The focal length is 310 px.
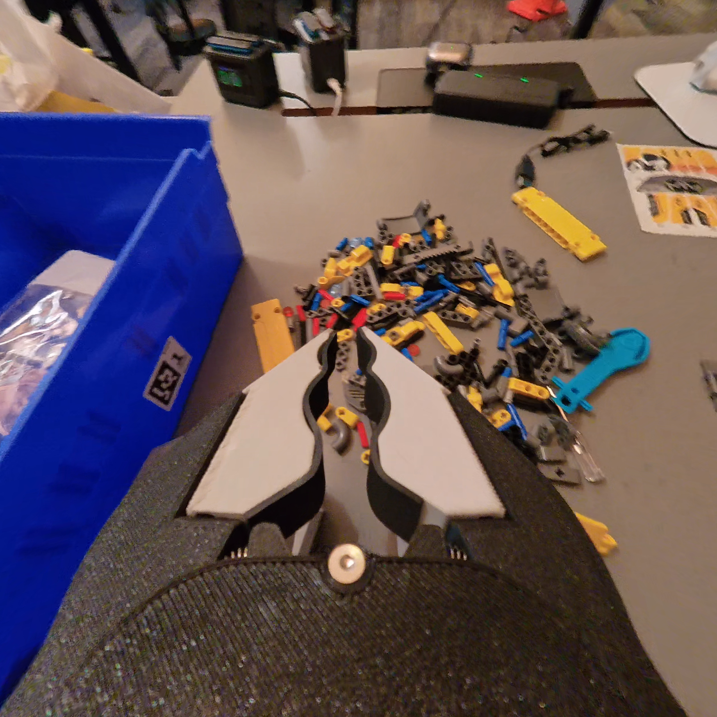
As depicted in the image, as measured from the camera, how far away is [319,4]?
258.0 centimetres

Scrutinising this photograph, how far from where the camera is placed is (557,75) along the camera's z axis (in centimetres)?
40.6

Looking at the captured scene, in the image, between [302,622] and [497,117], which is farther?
[497,117]

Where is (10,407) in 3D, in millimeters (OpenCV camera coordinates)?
(-213, 31, 186)

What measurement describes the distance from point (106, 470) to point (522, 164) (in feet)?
1.31

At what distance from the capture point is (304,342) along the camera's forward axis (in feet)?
0.77

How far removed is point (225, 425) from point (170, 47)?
197.7 cm

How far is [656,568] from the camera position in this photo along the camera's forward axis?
0.16m

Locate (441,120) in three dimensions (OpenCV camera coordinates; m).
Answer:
(0.095, -0.274, 0.371)

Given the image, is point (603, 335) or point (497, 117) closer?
point (603, 335)

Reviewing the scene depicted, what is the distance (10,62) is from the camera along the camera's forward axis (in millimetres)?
295

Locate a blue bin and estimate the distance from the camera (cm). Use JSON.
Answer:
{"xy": [140, 273], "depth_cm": 15.5}

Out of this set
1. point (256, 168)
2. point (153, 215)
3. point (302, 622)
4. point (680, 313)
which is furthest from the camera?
point (256, 168)

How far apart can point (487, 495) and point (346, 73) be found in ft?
1.71

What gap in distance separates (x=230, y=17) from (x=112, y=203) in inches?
12.36

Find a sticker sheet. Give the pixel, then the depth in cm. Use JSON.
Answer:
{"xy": [675, 188], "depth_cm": 29.7}

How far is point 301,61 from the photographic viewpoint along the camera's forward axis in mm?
419

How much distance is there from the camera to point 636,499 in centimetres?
17.9

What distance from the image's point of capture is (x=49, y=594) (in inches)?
4.97
